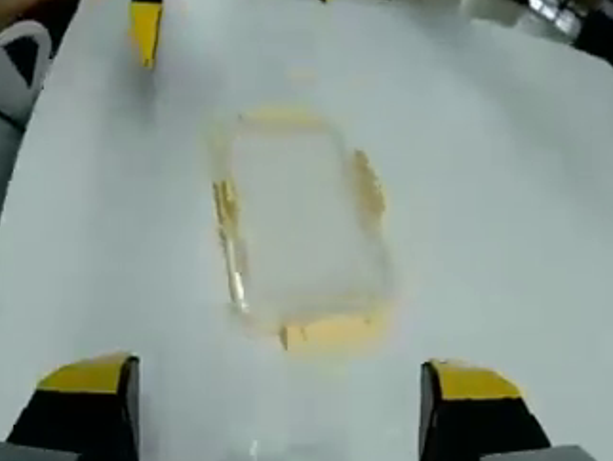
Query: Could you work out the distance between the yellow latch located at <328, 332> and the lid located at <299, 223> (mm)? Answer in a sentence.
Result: The distance of the yellow latch located at <328, 332> from the lid located at <299, 223> is about 79 millimetres.
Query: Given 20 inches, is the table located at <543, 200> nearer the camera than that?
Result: yep
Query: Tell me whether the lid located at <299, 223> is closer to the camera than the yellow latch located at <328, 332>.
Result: nope
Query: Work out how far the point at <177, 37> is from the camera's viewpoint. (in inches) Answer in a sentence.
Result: The point at <177, 37> has a depth from the camera of 15.0 inches.
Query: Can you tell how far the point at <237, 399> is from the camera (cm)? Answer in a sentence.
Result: The point at <237, 399> lies at roughly 20.3 centimetres from the camera.
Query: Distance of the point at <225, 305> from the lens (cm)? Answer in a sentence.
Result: In this image, the depth of the point at <225, 305> is roughly 23.2 centimetres.
